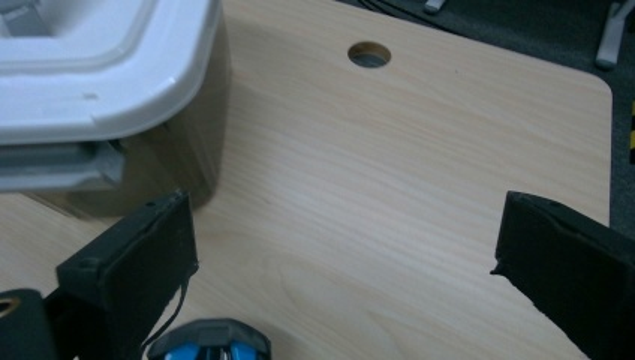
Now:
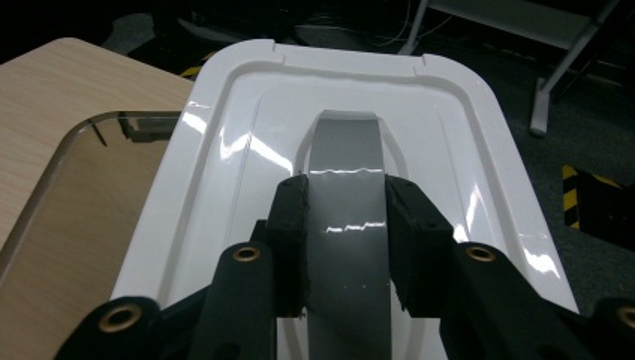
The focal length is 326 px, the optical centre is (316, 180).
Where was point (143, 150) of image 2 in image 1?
out of view
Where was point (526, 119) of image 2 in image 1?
[592, 50]
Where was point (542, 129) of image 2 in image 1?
[611, 61]
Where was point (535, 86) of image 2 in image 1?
[607, 13]
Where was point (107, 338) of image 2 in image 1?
on the gripper
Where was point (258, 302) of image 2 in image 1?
on the gripper
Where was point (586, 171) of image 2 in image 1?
out of view
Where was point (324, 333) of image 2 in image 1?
moved
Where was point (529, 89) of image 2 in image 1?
[599, 17]
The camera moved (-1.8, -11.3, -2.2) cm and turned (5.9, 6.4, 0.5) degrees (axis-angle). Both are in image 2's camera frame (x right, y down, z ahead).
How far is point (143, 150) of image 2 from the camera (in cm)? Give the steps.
Same point in image 1: out of view, so can't triangulate
Estimated depth ≈ 29.4 cm
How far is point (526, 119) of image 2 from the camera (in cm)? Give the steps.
Same point in image 1: (592, 50)
Lens distortion: small
Corrected for the turn = (592, 50) rotated by (-5.9, -6.4, -0.5) degrees = (526, 94)
Parallax in y = 94 - 119 = -25 px
Pixels from centre = 94 - 180 = -86 px
Depth = (focal length * move down - pixels from centre * move ahead) / parallax = (326 * (-11.3) - (-86) * (-2.2)) / (-25) = (-3683.8 - 189.2) / (-25) = -3873 / (-25) = 154.9 cm
